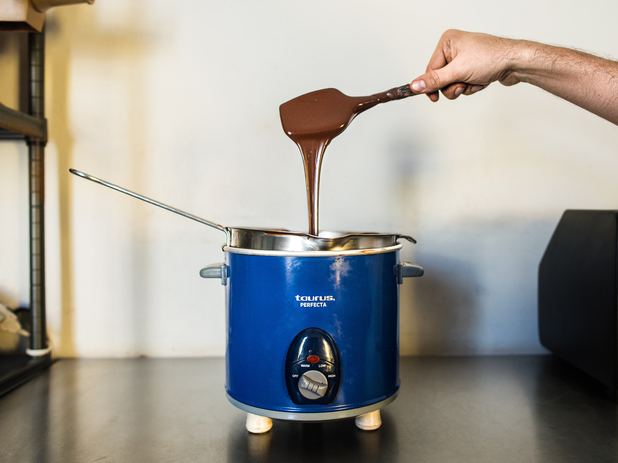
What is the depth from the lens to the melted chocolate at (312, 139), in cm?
88.2
